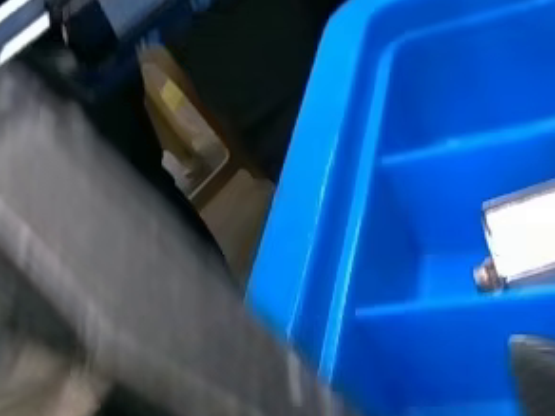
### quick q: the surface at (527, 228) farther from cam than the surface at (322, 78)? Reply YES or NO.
NO

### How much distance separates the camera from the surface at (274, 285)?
164 mm

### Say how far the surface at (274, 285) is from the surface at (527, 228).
58 mm

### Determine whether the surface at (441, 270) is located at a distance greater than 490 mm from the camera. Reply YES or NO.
NO

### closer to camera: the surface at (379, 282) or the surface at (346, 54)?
The surface at (379, 282)

